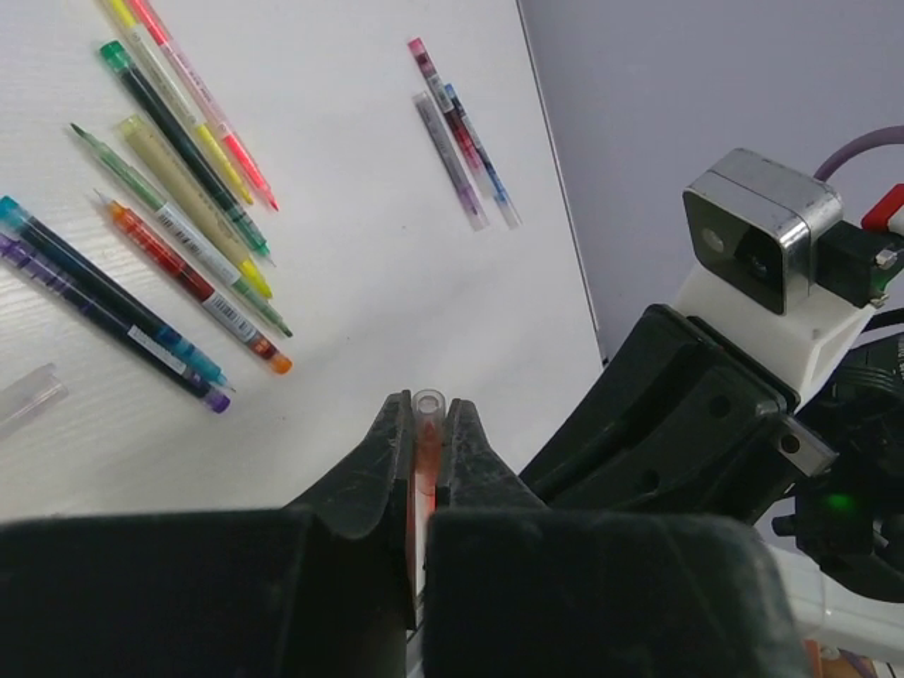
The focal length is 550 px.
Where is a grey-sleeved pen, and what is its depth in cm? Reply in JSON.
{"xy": [425, 105], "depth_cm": 42.7}
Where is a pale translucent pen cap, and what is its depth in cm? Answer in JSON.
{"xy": [36, 391], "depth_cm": 21.3}
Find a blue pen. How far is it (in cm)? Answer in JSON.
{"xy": [17, 219], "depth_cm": 20.9}
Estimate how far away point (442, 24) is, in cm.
46.1
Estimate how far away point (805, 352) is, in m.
0.174
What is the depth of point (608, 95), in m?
0.624
